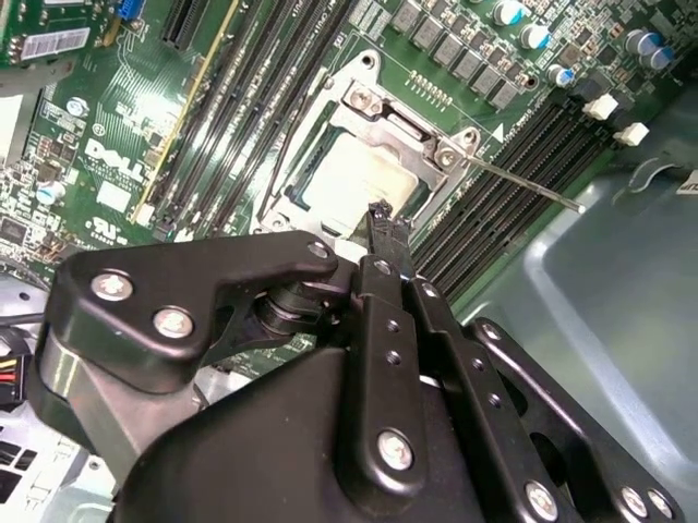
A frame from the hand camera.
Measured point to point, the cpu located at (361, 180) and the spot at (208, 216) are 7.5 cm apart.
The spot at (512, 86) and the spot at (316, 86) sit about 8.0 cm from each other.
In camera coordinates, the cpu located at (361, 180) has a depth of 19.4 cm.
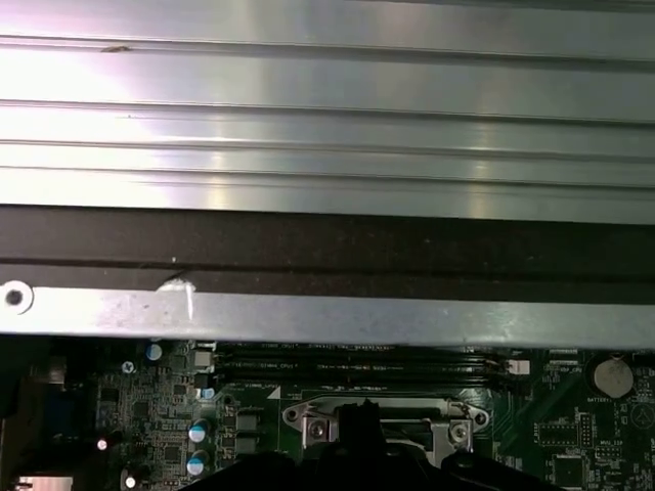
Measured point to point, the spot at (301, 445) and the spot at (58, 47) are 26.6 cm apart.
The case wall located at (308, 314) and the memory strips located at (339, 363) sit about 15.2 cm from each other.
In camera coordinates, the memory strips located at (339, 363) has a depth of 20.2 cm.
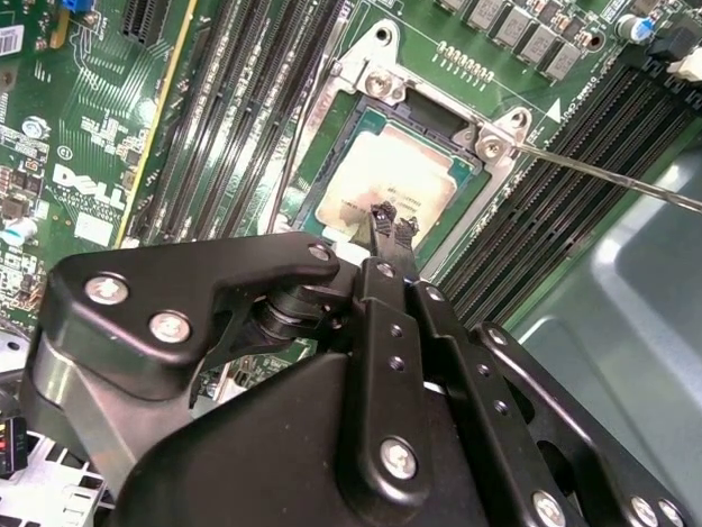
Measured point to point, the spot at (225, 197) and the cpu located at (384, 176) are 6.0 cm apart.
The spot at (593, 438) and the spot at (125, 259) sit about 10.4 cm from each other.
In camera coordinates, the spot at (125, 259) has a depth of 7.8 cm.
